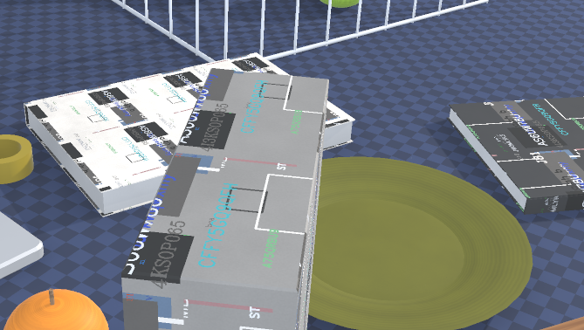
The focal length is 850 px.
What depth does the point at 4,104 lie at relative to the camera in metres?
0.801

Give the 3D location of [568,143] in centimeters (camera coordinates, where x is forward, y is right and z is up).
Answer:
(76.8, 24.9, 1.9)

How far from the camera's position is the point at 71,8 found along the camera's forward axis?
1.018 m

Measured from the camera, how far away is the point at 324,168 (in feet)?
2.325

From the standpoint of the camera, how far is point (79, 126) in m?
0.727

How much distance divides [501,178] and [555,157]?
0.183 feet

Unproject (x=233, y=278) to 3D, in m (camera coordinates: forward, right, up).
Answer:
(0.286, -0.020, -0.038)

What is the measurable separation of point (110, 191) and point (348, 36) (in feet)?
1.391

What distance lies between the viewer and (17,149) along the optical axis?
0.711 metres

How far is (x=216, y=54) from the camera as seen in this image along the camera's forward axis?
928 millimetres

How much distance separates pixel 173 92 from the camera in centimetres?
79.1

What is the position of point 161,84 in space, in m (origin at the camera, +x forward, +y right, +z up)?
(0.805, -0.123, 0.076)

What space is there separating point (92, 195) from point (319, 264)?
0.623ft

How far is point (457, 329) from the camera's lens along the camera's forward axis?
0.568 m

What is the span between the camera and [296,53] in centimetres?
94.3
